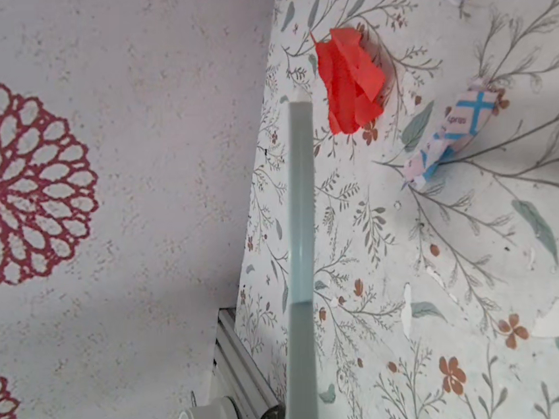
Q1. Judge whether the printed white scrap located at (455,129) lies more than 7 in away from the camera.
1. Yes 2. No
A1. 1. Yes

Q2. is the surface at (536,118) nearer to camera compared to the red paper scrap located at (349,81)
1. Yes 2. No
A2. 1. Yes

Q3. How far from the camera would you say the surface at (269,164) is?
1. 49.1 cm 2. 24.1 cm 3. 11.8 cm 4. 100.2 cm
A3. 1. 49.1 cm

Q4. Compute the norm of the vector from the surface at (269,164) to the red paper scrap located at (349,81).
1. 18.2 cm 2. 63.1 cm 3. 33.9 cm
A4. 1. 18.2 cm

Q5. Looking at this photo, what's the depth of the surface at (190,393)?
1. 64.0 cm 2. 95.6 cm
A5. 1. 64.0 cm

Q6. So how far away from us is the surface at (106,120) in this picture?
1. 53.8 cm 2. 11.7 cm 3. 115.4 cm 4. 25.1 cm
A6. 1. 53.8 cm

